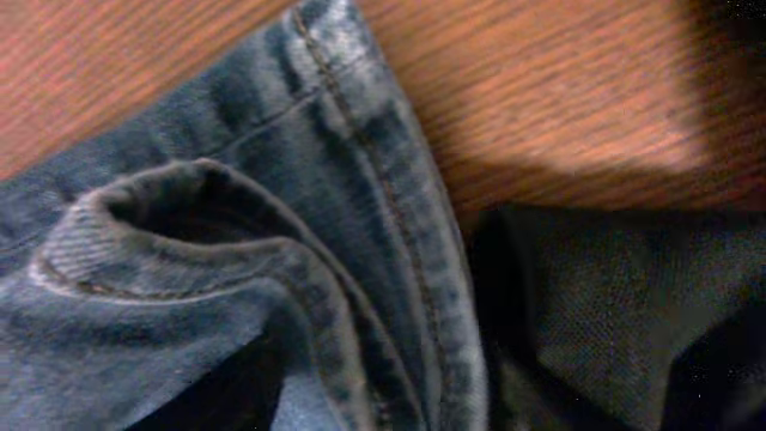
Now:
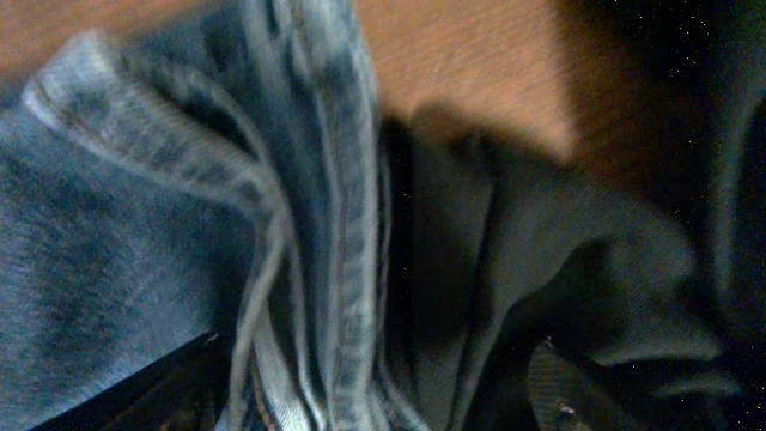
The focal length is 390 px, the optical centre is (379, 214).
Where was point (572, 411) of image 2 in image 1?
on the gripper
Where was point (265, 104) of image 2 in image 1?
[291, 174]
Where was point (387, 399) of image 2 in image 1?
out of view
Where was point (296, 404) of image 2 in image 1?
out of view
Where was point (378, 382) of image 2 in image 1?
out of view
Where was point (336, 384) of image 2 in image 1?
out of view
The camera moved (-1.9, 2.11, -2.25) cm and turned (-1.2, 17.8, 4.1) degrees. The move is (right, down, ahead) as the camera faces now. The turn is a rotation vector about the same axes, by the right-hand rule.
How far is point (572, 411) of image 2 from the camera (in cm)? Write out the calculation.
In image 1: it moves with the camera, so can't triangulate
Depth by eye ≈ 7.7 cm
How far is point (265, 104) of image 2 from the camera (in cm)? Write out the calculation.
In image 1: (291, 174)
Lens distortion: small
With the camera's turn undone = (291, 174) rotated by (1.2, -17.8, -4.1) degrees = (145, 172)
Disparity in x = 145 − 265 = -120 px
Pixels from centre = 145 − 379 = -234 px
Depth = (focal length × move right − pixels from centre × move ahead) ÷ disparity = (390 × (-1.9) − (-234) × (-2.25)) ÷ (-120) = (-741 − 526.5) ÷ (-120) = -1267.5 ÷ (-120) = 10.6 cm
